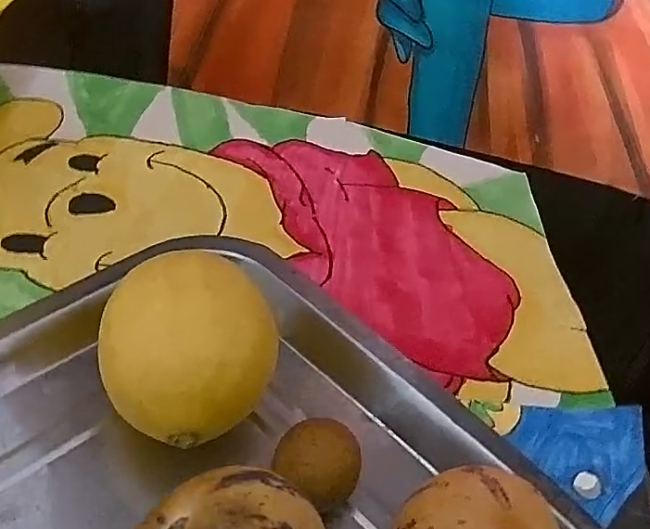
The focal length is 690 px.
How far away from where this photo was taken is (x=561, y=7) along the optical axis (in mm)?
624

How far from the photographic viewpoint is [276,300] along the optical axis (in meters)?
0.26

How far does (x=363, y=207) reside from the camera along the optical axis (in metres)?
0.37

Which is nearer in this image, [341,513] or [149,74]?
[341,513]

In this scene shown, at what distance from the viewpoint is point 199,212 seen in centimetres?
34.2

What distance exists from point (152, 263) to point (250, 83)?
50.5cm

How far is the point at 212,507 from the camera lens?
0.13 metres

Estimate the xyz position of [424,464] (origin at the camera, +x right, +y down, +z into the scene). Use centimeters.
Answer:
(3.5, 6.6, 22.4)

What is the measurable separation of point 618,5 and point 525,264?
417 millimetres

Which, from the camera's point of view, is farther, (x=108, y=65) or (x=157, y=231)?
(x=108, y=65)

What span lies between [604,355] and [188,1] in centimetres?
68.0

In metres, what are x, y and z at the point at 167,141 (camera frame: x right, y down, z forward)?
(-0.089, -0.073, 0.390)

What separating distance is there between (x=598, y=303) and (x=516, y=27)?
0.38 meters

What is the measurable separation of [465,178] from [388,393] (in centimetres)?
22.8

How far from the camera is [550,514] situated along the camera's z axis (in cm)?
16.4

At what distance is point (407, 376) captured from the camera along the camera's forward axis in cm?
23.6

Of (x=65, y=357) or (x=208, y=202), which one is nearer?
(x=65, y=357)

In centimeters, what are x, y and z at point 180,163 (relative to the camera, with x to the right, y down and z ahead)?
(-7.8, -5.7, 37.5)

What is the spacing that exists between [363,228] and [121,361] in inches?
7.46

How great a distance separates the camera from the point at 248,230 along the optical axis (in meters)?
0.34

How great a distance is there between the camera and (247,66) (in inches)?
26.19

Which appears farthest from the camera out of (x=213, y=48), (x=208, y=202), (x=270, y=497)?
(x=213, y=48)

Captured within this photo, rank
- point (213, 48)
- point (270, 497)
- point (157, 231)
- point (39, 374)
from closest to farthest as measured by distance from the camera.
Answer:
point (270, 497)
point (39, 374)
point (157, 231)
point (213, 48)
